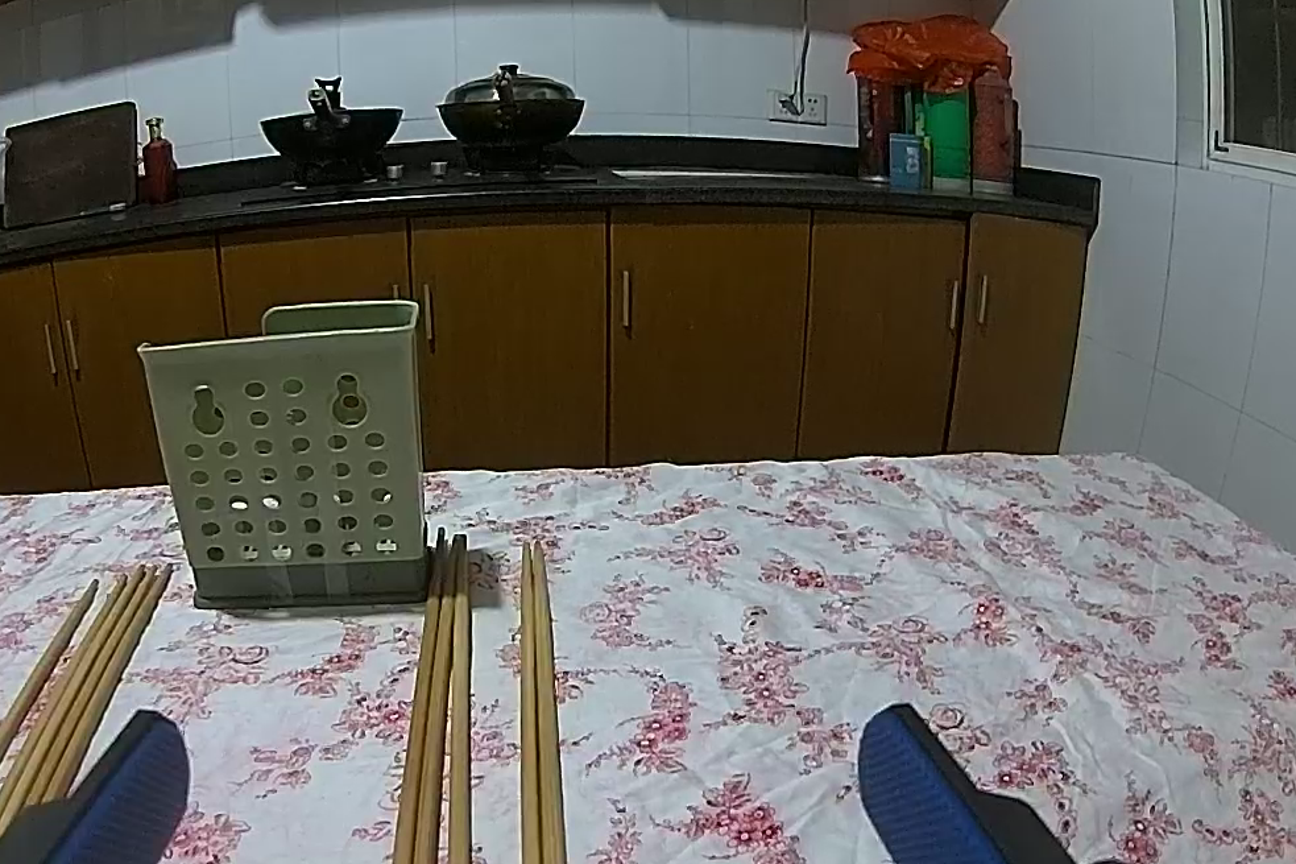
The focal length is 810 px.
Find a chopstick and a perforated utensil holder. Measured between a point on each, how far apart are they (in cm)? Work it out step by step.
Chopstick: pixel (45, 666), depth ≈ 34.6 cm
Perforated utensil holder: pixel (294, 428), depth ≈ 37.0 cm
Gap across the image ≈ 17.5 cm
Depth gap = 37.0 − 34.6 = 2.4 cm
Straight-line distance = √(gap across the image² + depth gap²) = √(17.5² + 2.4²) = 17.7 cm
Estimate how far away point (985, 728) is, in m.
0.30
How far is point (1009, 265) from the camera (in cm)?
153.4
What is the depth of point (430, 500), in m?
0.53
